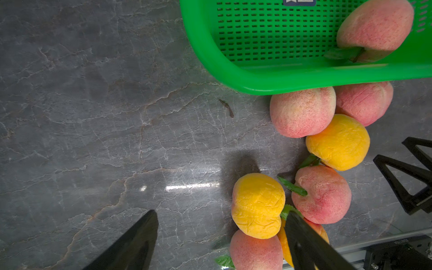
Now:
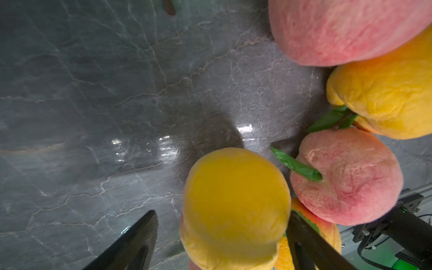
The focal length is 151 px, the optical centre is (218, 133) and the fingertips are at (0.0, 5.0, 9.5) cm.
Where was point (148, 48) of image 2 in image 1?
[222, 129]
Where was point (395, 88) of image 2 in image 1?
[326, 146]
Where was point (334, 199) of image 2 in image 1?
[313, 204]
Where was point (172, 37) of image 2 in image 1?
[231, 124]
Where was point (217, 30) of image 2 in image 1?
[248, 121]
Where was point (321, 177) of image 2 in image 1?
[307, 193]
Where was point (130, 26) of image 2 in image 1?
[217, 122]
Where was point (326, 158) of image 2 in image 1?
[307, 181]
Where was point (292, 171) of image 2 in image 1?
[292, 191]
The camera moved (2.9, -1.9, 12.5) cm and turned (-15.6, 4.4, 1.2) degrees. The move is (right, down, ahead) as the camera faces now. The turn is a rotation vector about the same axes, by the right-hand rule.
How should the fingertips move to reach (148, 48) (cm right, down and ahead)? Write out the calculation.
In image 1: (222, 129)
Lens distortion: small
Without the rotation = (222, 129) rotated by (15.6, -4.4, -1.2) degrees = (210, 86)
Shift in x = 210 - 148 = 62 px
Pixels from centre = 210 - 218 = -8 px
Depth = (focal length · move right - pixels from centre · move ahead) / shift = (151 · 2.9 - (-8) · 12.5) / 62 = (437.9 - (-100)) / 62 = 537.9 / 62 = 8.7 cm
Right of the camera ≈ -4.1 cm
Down from the camera ≈ -4.6 cm
From the fingertips = (right, down, depth) - fingertips = (-4.1, -4.6, 8.7) - (0.0, 5.0, 9.5) = (-4.1, -9.6, -0.8) cm
Would the fingertips close on that exact spot? no
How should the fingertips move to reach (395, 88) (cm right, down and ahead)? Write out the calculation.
In image 1: (326, 146)
Lens distortion: small
Without the rotation = (326, 146) rotated by (15.6, -4.4, -1.2) degrees = (311, 103)
Shift in x = 311 - 395 = -84 px
Pixels from centre = 311 - 218 = 93 px
Depth = (focal length · move right - pixels from centre · move ahead) / shift = (151 · 2.9 - 93 · 12.5) / (-84) = (437.9 - 1162.5) / (-84) = -724.6 / (-84) = 8.6 cm
Right of the camera ≈ 10.1 cm
Down from the camera ≈ -2.4 cm
From the fingertips = (right, down, depth) - fingertips = (10.1, -2.4, 8.6) - (0.0, 5.0, 9.5) = (10.1, -7.4, -0.9) cm
Would the fingertips close on that exact spot? no
